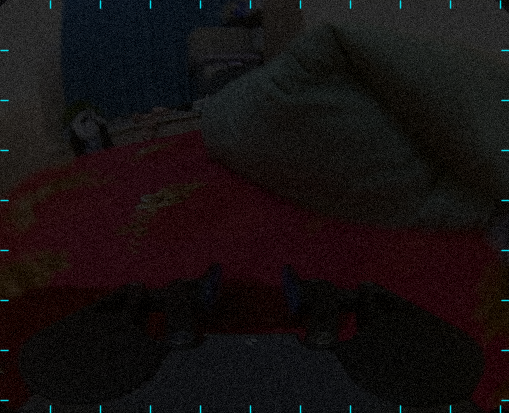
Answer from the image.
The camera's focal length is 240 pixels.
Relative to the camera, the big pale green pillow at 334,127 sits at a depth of 420 millimetres.
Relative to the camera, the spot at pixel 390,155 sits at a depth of 410 millimetres.
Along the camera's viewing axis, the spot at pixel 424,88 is 299 millimetres out.
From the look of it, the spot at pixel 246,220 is 529 millimetres from the camera.
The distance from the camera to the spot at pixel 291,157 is 508 millimetres.
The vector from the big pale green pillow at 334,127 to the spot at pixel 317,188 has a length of 144 millimetres.
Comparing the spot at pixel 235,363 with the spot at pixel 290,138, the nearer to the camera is the spot at pixel 235,363.
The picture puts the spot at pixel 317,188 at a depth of 512 millimetres.
